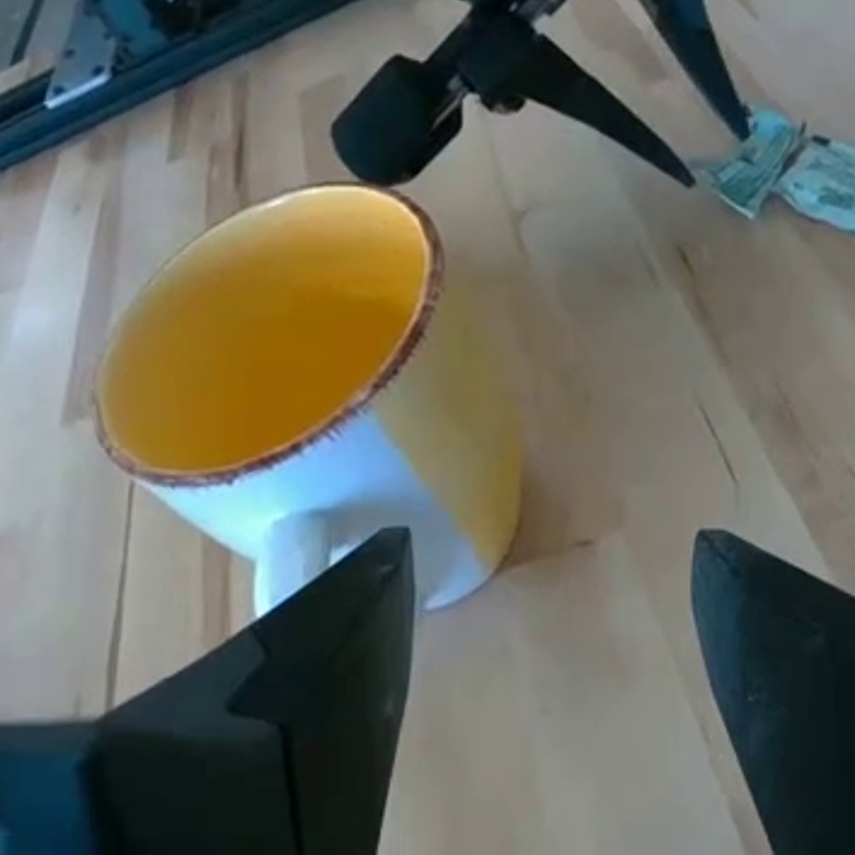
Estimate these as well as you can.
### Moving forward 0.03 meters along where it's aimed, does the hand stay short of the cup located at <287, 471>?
yes

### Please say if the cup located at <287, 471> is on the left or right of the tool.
I'm going with left.

